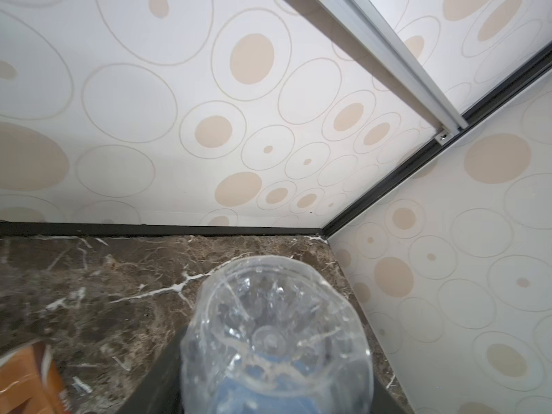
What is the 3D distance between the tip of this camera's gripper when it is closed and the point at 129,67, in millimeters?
286

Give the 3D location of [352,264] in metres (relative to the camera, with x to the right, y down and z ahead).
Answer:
(0.243, 0.175, 0.771)

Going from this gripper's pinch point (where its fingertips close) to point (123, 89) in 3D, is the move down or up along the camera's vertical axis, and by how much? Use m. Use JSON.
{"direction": "up", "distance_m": 0.178}

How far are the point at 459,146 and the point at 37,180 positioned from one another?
83.0 cm

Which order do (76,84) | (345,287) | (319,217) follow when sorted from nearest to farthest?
(76,84) → (345,287) → (319,217)

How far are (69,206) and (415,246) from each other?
2.521 feet

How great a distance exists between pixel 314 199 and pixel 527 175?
0.431 m

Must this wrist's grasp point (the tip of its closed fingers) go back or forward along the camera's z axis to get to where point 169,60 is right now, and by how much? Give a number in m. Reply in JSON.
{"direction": "forward", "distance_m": 0.157}

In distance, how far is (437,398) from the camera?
596 millimetres

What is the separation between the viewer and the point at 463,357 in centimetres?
56.8

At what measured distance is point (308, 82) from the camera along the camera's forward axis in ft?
1.137

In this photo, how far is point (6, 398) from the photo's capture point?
7.32 inches

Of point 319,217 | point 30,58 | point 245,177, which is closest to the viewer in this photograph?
point 30,58

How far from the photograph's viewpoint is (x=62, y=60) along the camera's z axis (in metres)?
0.212

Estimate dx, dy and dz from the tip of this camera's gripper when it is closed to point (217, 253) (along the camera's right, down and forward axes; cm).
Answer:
(-11.7, 4.0, 38.7)

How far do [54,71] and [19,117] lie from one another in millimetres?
70

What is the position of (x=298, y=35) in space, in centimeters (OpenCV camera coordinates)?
(2.7, -19.5, 28.5)

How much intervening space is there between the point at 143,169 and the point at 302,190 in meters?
0.363

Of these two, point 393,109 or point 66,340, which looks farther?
point 393,109

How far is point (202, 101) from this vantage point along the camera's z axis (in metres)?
0.305

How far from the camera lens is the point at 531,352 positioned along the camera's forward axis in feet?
1.628

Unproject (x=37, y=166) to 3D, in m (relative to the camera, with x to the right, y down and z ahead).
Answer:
(-0.312, -0.049, 0.278)

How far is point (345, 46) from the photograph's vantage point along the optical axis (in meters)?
0.322

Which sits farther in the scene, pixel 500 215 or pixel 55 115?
pixel 500 215

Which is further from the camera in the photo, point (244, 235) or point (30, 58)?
point (244, 235)

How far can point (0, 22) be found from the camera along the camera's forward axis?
17.6cm

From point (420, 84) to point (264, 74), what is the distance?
265mm
